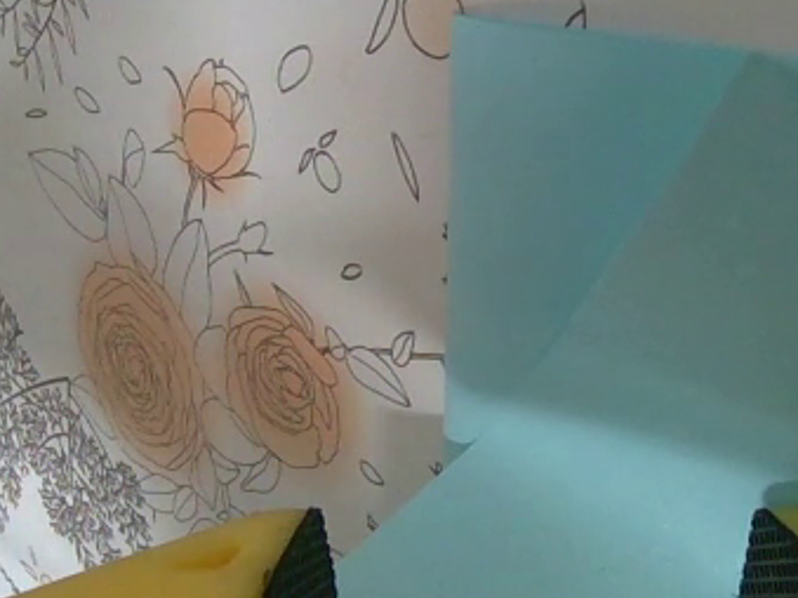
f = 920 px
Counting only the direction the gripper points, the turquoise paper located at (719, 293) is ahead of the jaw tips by 6mm.
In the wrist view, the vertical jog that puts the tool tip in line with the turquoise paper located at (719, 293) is 26mm up.
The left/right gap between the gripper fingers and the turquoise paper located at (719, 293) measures 16mm to the right.
